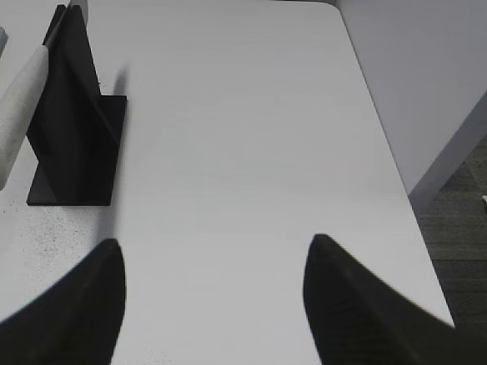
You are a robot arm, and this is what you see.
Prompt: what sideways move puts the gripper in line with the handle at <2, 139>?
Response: 0.129 metres to the left

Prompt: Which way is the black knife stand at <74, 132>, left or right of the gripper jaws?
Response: Left

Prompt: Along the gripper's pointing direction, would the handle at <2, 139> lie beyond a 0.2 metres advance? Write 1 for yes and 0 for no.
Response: 0

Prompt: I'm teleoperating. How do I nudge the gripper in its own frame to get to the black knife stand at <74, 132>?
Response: 0.127 metres to the left, then 0.040 metres down, then 0.268 metres forward

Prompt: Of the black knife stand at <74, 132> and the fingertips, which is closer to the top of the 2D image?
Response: The black knife stand at <74, 132>

